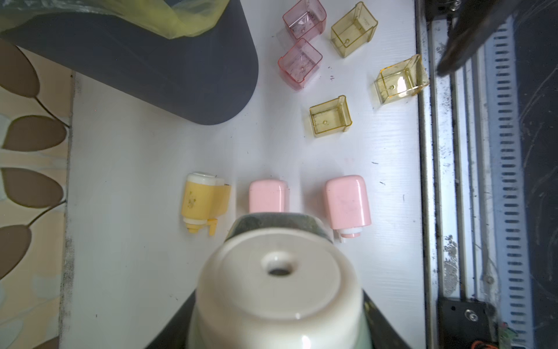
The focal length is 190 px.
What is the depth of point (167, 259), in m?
0.373
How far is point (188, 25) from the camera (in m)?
0.151
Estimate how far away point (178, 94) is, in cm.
23.9
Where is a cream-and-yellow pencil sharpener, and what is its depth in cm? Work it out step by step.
Pixel: (206, 192)
Opposite edges: (201, 228), (210, 174)
Size in pixels = sqrt((210 - 201)^2 + (228 - 174)^2) = 55 px
Actual size ≈ 7.8 cm
Distance = focal length * actual size / size in pixels = 190 * 7.8 / 55 = 26.9 cm
